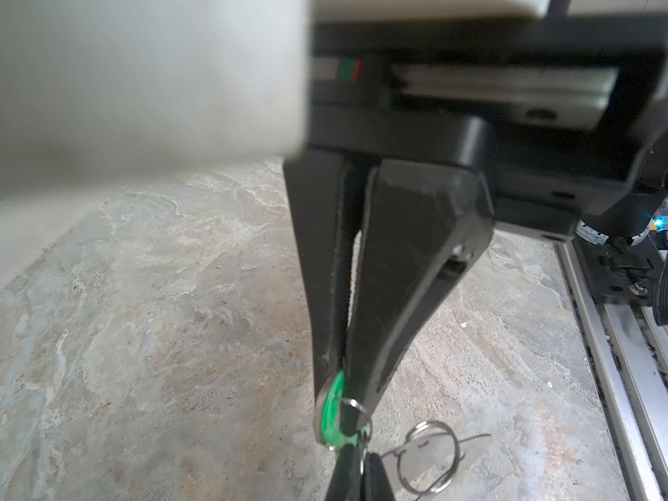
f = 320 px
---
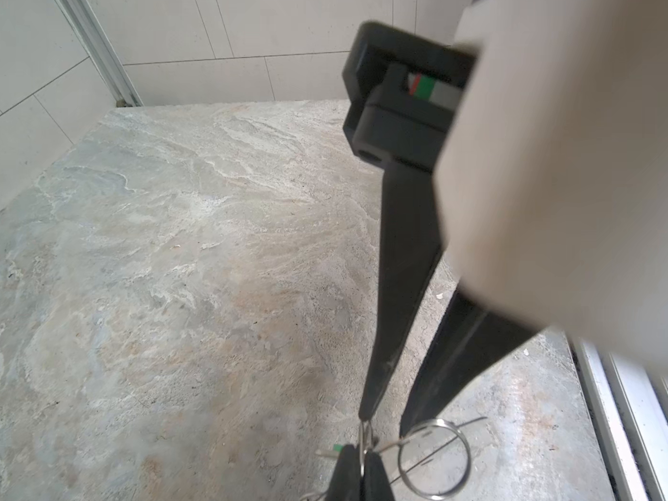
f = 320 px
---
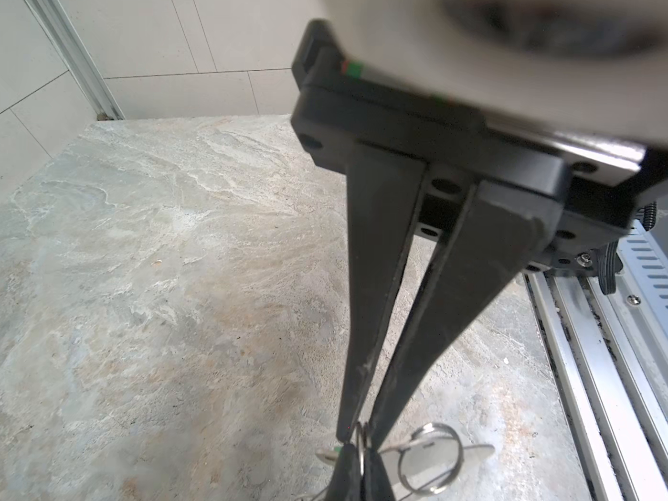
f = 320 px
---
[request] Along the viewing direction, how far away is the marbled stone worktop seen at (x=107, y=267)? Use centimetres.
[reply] 39.2 centimeters
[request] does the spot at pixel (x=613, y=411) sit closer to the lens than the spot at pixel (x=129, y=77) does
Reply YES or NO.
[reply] YES
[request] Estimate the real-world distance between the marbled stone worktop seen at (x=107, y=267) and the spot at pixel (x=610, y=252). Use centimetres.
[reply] 54.1 centimeters
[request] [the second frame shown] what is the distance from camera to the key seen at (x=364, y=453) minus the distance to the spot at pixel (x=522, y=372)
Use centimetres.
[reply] -15.4 centimeters
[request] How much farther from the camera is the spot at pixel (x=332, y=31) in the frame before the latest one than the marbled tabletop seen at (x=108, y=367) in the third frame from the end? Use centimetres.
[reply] 24.1 centimeters
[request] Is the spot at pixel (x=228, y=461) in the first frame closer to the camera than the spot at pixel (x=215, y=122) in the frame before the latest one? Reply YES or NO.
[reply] YES
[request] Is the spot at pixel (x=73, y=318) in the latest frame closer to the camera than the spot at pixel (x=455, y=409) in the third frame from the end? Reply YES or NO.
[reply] NO
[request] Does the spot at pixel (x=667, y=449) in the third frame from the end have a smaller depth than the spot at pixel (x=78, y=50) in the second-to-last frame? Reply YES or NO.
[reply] YES
